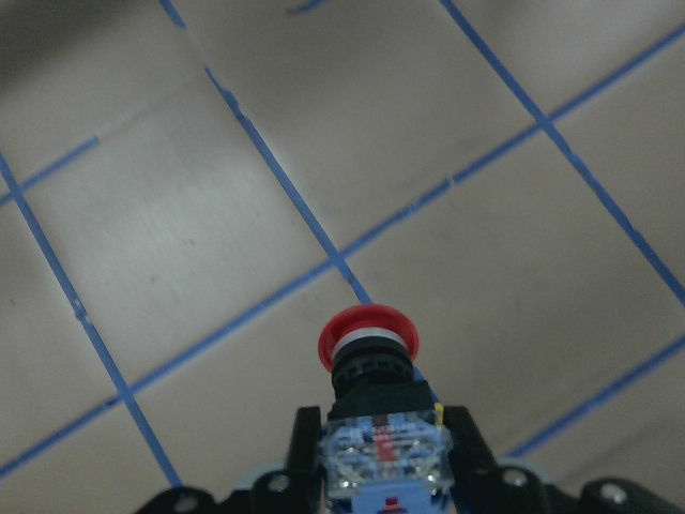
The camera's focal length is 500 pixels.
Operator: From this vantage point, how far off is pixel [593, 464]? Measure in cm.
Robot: Roughly 43.2 cm.
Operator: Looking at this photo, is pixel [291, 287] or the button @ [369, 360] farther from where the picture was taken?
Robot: Pixel [291, 287], I'd say.
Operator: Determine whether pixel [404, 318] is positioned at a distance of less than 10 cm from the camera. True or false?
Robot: False
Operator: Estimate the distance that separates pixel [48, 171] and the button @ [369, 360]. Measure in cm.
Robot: Best guess: 47.9 cm.
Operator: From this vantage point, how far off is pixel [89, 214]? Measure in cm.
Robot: Roughly 50.6 cm.
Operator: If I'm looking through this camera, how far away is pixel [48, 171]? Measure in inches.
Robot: About 20.4 in from the camera.
